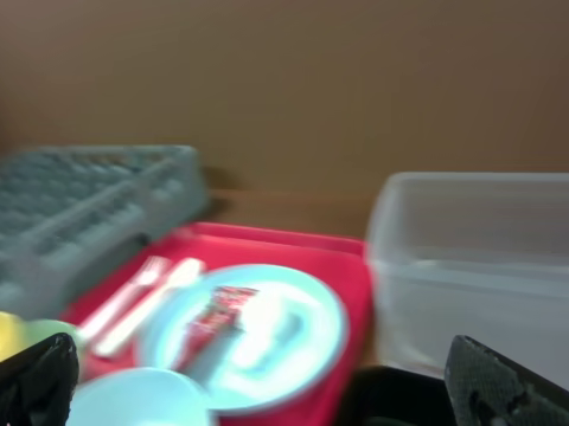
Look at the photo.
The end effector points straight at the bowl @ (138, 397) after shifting nine centimetres to the left and seventeen centimetres down.
